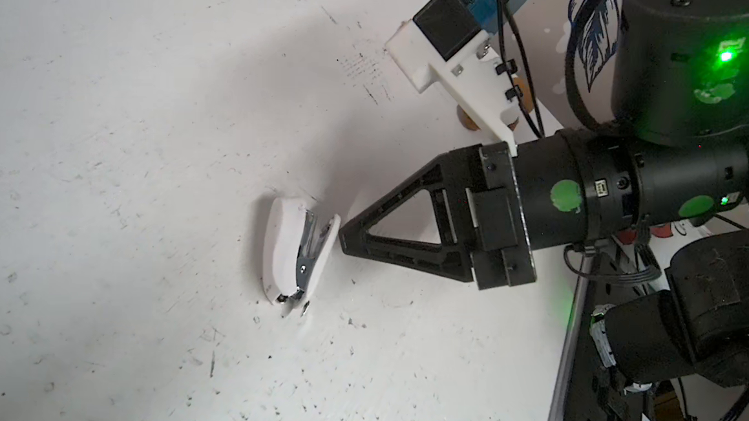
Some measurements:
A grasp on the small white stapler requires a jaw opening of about 40 millimeters.
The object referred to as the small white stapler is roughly 59 millimeters long.
